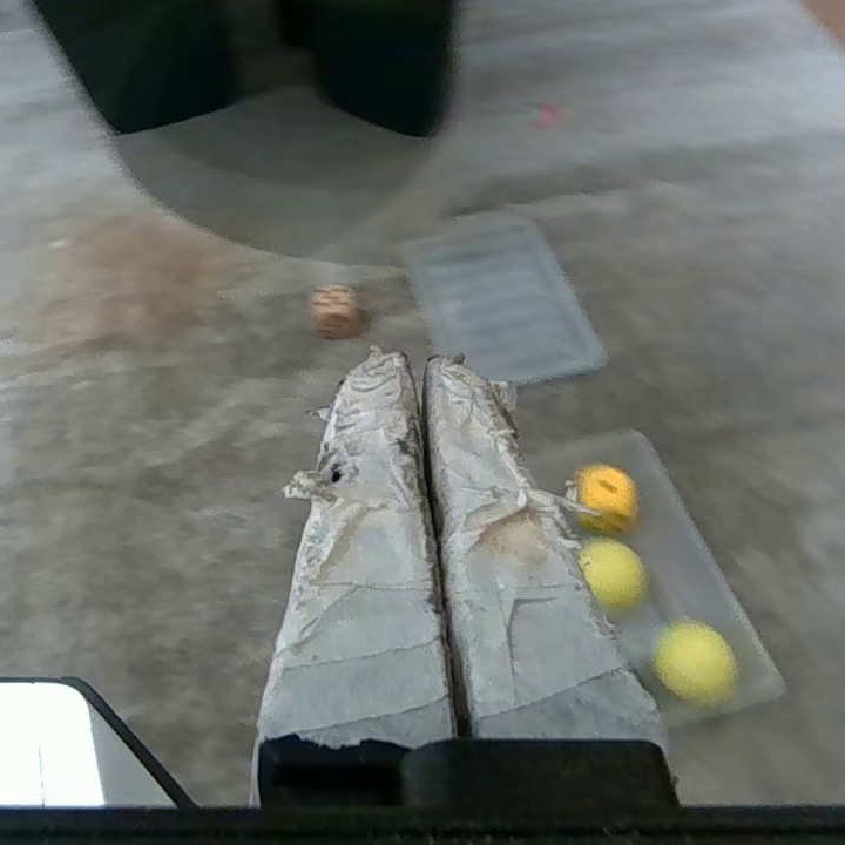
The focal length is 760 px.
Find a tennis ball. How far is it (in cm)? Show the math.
Pixel: (695, 667)
Opposite edges: (670, 691), (722, 638)
Size in pixels = sqrt((722 - 670)^2 + (691 - 638)^2) = 74 px
Real size: about 6.4 cm
Depth = focal length * real size / size in pixels = 760 * 6.4 / 74 = 65.7 cm
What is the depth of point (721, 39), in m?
1.30
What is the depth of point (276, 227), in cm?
110.7
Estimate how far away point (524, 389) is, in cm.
87.1
